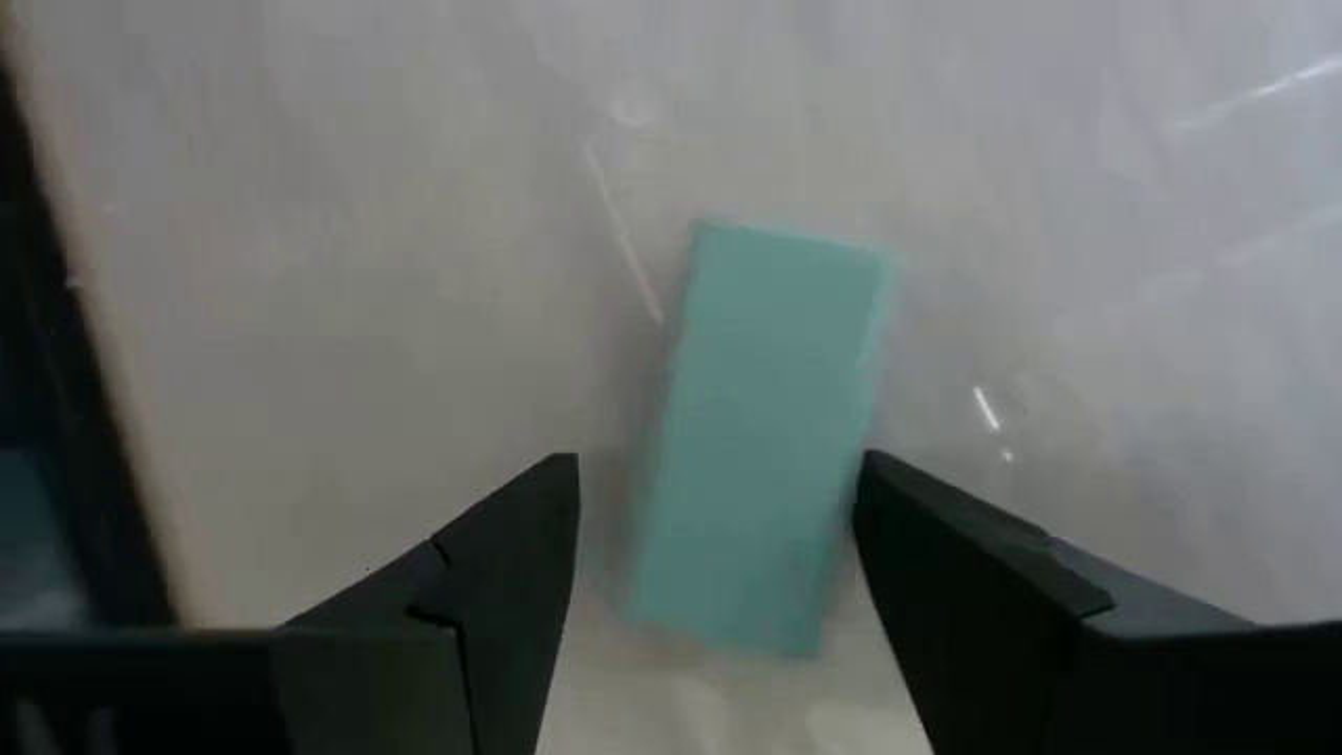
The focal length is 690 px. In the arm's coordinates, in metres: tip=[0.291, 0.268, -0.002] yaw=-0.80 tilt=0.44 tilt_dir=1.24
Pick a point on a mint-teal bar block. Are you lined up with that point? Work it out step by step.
Mint-teal bar block: pixel (755, 422)
Where the gripper would land: (734, 494)
Gap right in the image ≈ 0.004 m
Gap up in the image ≈ 0.011 m
Image right, in the arm's axes = (cos(yaw), sin(yaw)) = (cos(-0.80), sin(-0.80)) = (0.697, -0.717)
Image up, in the arm's axes = (-sin(yaw), cos(yaw)) = (0.717, 0.697)
Move = gap right × image right + gap up × image up = 0.004 × (0.697, -0.717) + 0.011 × (0.717, 0.697) = (0.011, 0.005) m
Target = tip + move = (0.291, 0.268) + (0.011, 0.005) = (0.302, 0.273) m
Length of the move = √(0.011² + 0.005²) = 0.012 m
Lined up (within 0.02 m)? 0.012 < 0.02, so yes
